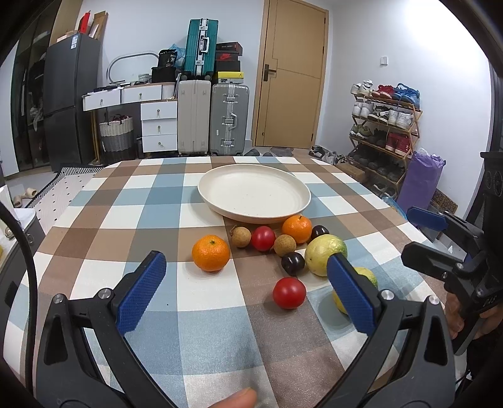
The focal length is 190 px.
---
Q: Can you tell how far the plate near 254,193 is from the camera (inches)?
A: 15.9 inches
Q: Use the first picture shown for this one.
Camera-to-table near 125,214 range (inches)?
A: 11.8 inches
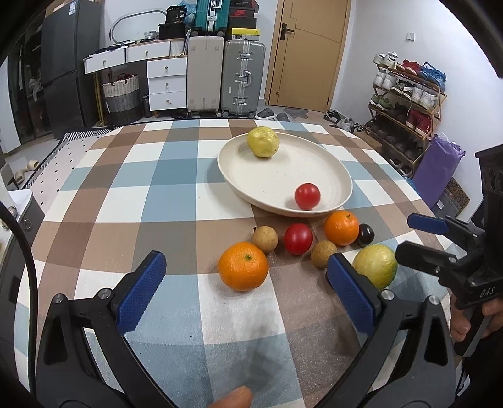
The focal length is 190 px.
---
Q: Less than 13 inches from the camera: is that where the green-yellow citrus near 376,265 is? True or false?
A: true
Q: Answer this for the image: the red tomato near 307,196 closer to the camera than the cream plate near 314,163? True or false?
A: true
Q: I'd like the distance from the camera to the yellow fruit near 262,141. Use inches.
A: 12.3 inches
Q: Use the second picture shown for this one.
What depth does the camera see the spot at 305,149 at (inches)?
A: 14.7 inches
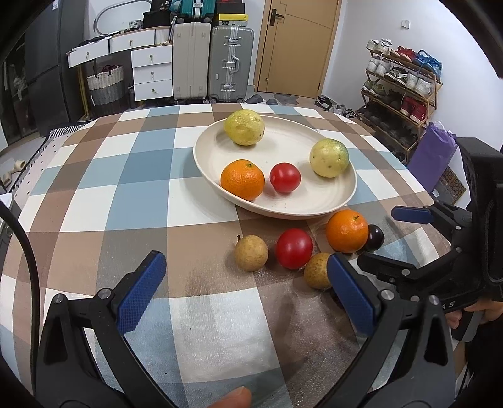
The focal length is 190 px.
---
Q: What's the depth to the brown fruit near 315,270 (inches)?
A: 5.5 inches
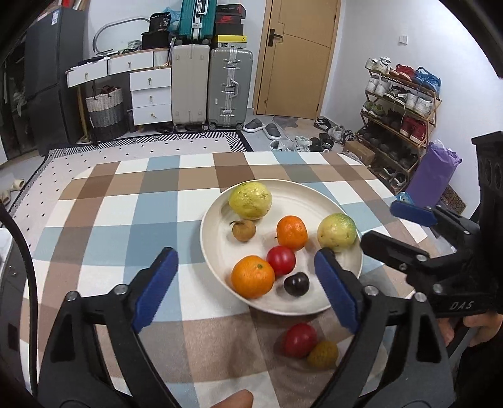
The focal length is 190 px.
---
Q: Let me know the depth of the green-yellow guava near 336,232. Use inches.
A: 8.7 inches
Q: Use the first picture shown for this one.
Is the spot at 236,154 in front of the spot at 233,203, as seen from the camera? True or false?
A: false
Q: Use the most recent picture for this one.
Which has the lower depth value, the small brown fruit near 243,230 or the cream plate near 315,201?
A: the small brown fruit
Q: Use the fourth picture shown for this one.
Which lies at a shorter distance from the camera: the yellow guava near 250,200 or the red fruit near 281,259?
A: the red fruit
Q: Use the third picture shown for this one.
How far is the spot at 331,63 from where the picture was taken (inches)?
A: 80.0 inches
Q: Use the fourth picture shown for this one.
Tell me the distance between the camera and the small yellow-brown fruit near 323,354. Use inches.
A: 4.9 inches
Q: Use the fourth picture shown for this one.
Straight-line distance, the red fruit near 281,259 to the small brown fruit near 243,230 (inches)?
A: 2.6 inches
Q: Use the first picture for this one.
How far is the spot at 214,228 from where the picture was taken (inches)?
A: 11.7 inches
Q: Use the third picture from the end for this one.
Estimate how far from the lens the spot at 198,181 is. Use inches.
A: 11.3 inches
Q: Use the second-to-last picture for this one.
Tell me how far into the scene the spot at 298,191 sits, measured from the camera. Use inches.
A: 9.2 inches
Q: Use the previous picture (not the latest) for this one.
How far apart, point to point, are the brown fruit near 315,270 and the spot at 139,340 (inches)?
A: 6.0 inches
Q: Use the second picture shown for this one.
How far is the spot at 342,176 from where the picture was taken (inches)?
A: 12.0 inches
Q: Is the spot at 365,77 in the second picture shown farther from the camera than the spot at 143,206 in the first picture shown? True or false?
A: true
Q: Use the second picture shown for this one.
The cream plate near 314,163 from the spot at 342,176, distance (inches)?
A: 2.6 inches
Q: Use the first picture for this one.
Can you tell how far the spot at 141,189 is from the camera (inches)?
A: 15.0 inches
